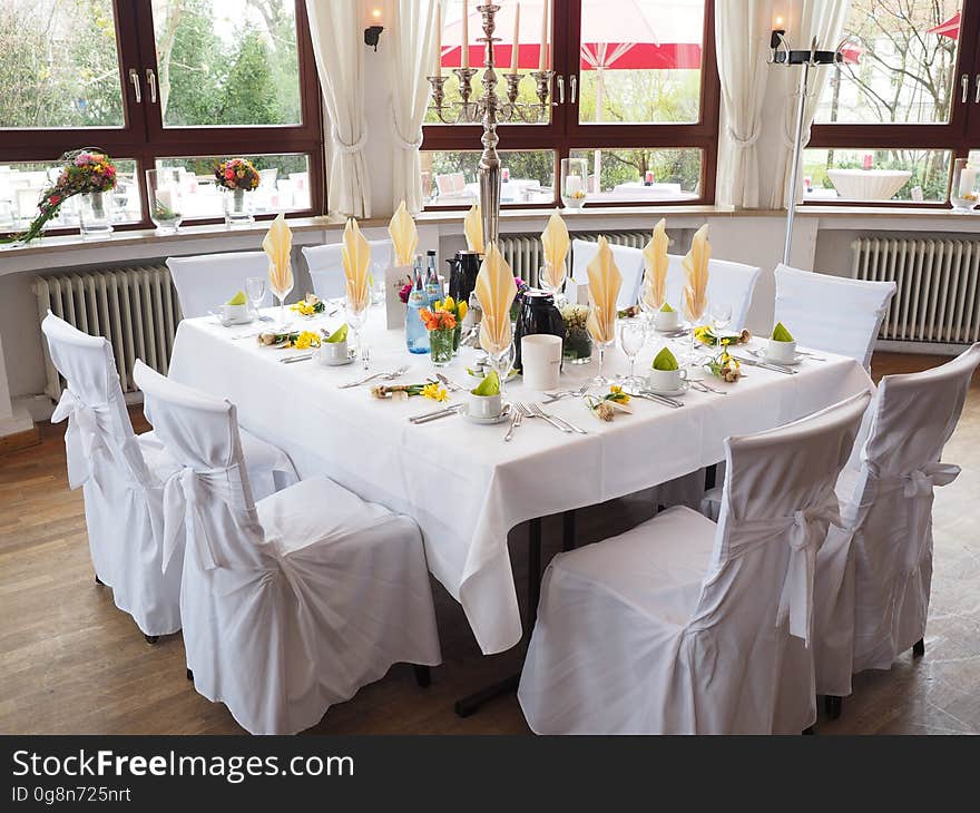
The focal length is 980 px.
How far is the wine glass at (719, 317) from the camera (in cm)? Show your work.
Edges: (719, 304), (719, 335)
Physical size ≈ 9.5 cm
Size in pixels = 335 − 304 = 31 px
Distance from the camera = focal length × physical size ÷ size in pixels = 980 × 9.5 ÷ 31 = 300.3 cm
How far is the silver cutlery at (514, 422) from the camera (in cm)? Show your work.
Edges: (519, 402), (510, 441)
Physical size ≈ 9.5 cm
Size in pixels = √((519 − 510)² + (441 − 402)²) = 40 px
Distance from the camera = focal length × physical size ÷ size in pixels = 980 × 9.5 ÷ 40 = 232.8 cm
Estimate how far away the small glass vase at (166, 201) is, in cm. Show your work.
Edges: (157, 169), (170, 233)
Physical size ≈ 31.3 cm
Size in pixels = √((170 − 157)² + (233 − 169)²) = 65 px
Distance from the camera = focal length × physical size ÷ size in pixels = 980 × 31.3 ÷ 65 = 471.9 cm
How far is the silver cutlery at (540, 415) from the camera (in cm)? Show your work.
Edges: (515, 406), (572, 427)
Physical size ≈ 14.5 cm
Size in pixels = √((572 − 515)² + (427 − 406)²) = 61 px
Distance from the camera = focal length × physical size ÷ size in pixels = 980 × 14.5 ÷ 61 = 233.0 cm
